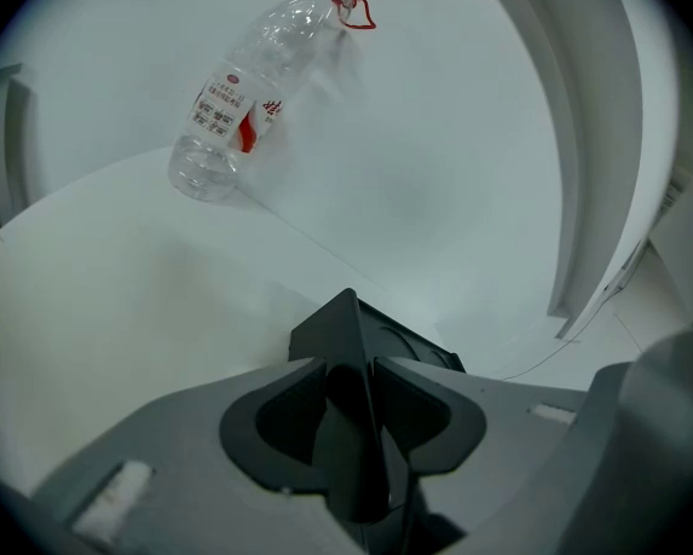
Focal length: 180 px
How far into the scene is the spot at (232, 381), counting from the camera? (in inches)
2.4 in from the camera.

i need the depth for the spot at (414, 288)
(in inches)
Roughly 17.3 in.

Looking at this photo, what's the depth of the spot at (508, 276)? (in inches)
Maybe 18.5 in.

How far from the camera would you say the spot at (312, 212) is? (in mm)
The depth is 281 mm.

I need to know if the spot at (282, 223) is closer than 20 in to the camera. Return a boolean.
true

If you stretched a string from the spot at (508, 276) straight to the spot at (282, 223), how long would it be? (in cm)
roughly 65.4 cm

